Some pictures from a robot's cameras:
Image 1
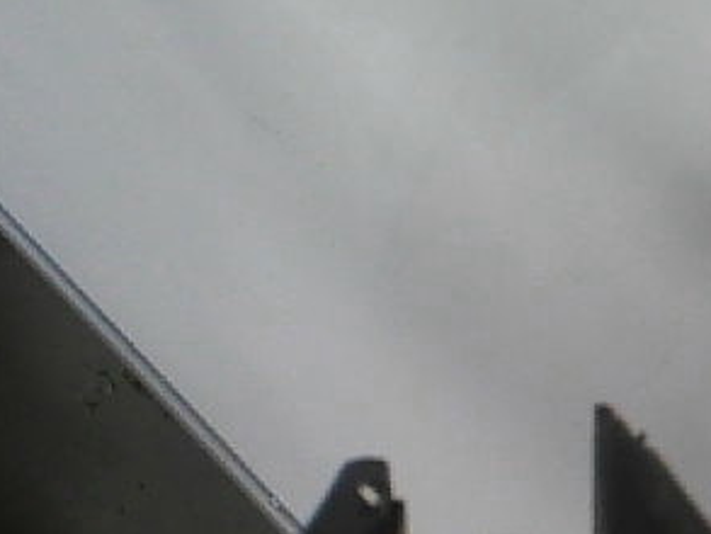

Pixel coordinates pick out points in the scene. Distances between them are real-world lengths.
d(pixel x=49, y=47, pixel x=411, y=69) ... 19 cm
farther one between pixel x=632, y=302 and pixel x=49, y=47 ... Pixel x=49, y=47
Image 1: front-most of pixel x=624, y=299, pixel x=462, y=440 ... Pixel x=624, y=299
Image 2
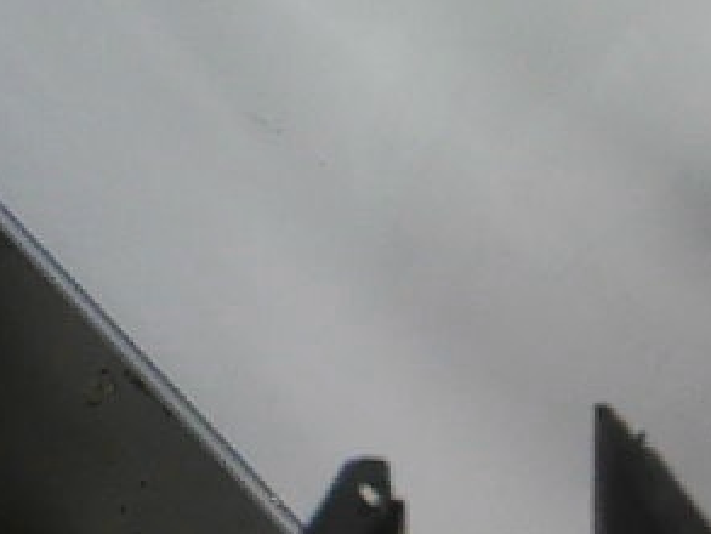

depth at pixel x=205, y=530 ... 122 cm
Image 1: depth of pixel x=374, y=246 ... 36 cm
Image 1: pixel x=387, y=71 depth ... 32 cm
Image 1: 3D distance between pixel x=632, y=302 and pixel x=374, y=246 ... 9 cm
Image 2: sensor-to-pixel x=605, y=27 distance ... 26 cm
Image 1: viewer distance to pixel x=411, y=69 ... 31 cm
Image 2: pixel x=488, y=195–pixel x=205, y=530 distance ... 96 cm
